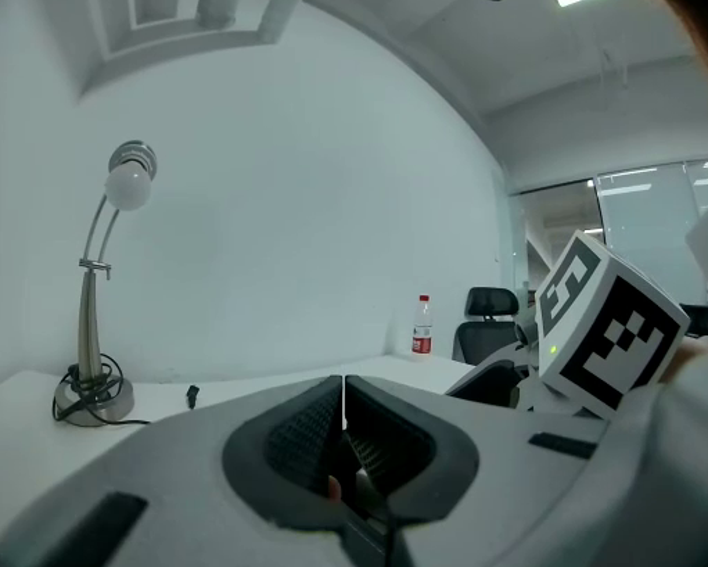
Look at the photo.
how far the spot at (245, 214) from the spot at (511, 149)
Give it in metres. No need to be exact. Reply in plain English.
The 3D distance between the spot at (245, 214) and the spot at (511, 149) comes to 3.14 metres.
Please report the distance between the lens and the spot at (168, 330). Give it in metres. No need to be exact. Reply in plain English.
Judging by eye, the spot at (168, 330) is 0.37 metres from the camera.
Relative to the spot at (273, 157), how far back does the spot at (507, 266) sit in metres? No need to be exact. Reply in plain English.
The distance from the camera to the spot at (507, 266) exceeds that to the spot at (273, 157) by 1.16 metres.
